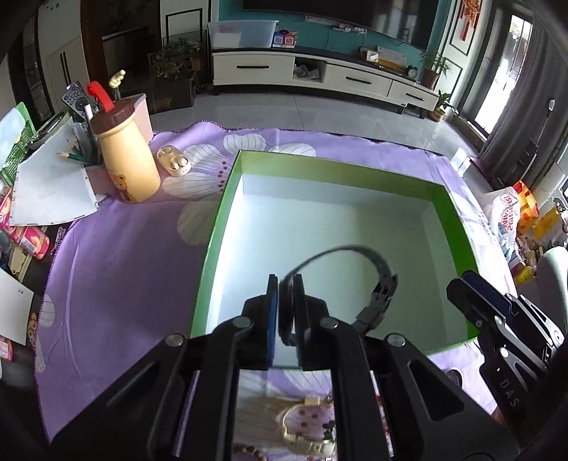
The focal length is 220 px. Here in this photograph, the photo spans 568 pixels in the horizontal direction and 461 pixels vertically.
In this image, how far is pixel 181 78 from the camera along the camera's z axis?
1174 mm

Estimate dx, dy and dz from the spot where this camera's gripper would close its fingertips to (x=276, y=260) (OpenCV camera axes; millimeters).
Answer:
(-8, 4, 106)

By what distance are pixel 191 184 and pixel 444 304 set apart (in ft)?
1.26

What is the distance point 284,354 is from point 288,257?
10.6cm

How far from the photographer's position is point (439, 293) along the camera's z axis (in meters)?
0.22

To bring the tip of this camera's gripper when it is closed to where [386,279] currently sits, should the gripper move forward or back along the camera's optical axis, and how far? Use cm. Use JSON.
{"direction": "back", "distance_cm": 1.9}

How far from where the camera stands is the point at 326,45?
138.5 centimetres

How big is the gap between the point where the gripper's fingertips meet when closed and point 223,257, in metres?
0.10

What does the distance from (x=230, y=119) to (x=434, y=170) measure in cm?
121.9

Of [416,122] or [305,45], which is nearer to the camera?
[305,45]

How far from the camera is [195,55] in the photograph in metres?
1.19

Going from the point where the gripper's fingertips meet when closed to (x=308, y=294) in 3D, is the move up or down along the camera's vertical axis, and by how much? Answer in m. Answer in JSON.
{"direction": "down", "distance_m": 0.037}

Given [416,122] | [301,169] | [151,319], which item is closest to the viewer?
[151,319]

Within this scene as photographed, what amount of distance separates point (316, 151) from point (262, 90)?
1.51m

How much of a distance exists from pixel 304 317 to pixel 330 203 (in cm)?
22.4

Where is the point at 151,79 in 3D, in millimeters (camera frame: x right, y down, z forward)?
(-1054, -1158, 1209)

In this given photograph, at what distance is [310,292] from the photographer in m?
0.22

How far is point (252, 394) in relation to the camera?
154 mm

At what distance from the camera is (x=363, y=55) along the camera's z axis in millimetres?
1391

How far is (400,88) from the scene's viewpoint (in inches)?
56.14

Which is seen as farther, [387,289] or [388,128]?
[388,128]

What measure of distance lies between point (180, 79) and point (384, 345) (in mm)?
1697

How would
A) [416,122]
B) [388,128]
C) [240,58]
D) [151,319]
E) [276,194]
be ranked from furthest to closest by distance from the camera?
1. [416,122]
2. [388,128]
3. [240,58]
4. [276,194]
5. [151,319]

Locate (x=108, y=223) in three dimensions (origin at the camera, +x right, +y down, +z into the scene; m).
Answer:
(-0.249, -0.002, 0.236)

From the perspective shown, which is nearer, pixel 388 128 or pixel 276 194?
pixel 276 194

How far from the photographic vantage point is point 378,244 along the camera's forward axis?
0.850 feet

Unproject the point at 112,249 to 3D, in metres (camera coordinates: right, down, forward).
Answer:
(-0.221, 0.032, 0.215)
